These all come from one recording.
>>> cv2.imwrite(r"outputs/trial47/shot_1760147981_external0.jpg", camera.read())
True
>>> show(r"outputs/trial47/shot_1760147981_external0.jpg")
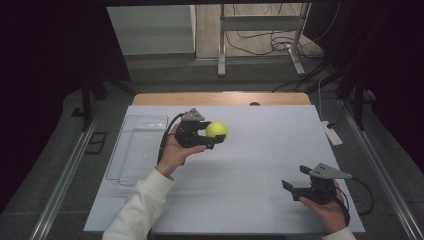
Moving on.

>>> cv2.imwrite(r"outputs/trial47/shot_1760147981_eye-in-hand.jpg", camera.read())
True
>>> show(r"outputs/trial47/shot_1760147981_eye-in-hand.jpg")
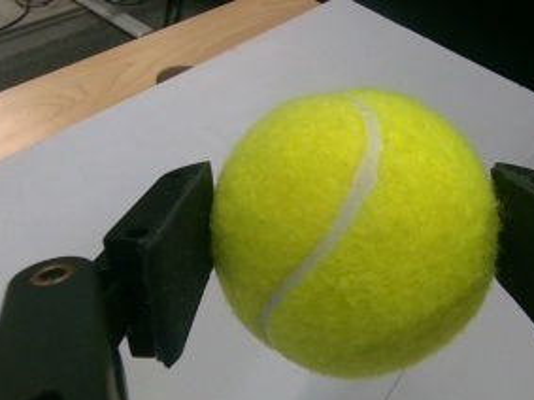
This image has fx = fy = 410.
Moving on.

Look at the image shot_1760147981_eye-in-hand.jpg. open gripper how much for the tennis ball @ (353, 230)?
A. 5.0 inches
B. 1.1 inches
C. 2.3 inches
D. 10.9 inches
C. 2.3 inches
